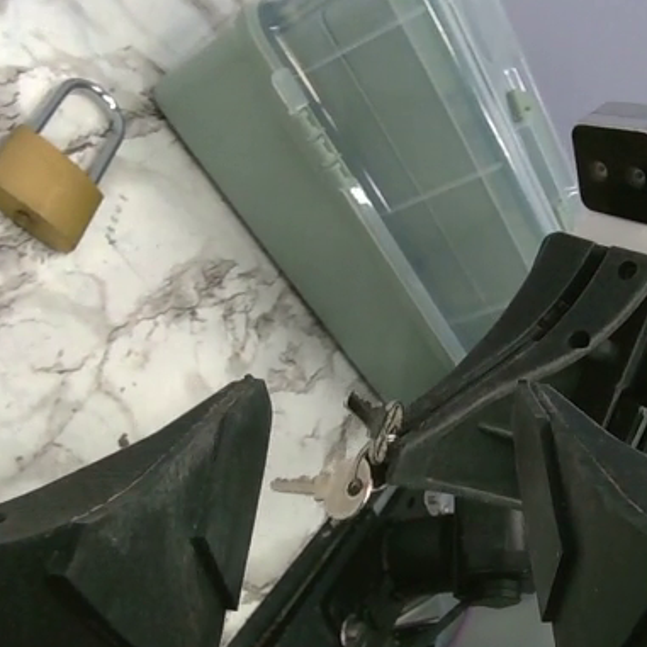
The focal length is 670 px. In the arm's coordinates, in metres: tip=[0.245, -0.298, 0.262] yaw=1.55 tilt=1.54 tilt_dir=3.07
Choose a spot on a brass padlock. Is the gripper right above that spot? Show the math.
Brass padlock: at (31, 182)
Where the gripper would land: left of the image
Error right in the image ≈ -0.008 m (as if seen from straight overhead; perspective puts the point's pixel right of the landing spot)
Error up in the image ≈ 0.185 m
Image right, in the arm's axes = (cos(yaw), sin(yaw)) = (cos(1.55), sin(1.55)) = (0.021, 1.000)
Image up, in the arm's axes = (-sin(yaw), cos(yaw)) = (-1.000, 0.021)
Move = error right * image right + error up * image up = -0.008 * (0.021, 1.000) + 0.185 * (-1.000, 0.021) = (-0.185, -0.004) m
New position = tip + move = (0.245, -0.298) + (-0.185, -0.004) = (0.060, -0.302) m
Distance to move = sqrt((-0.185)^2 + (-0.004)^2) = 0.185 m
Lined up (within 0.02 m)? 0.185 >= 0.02, so no
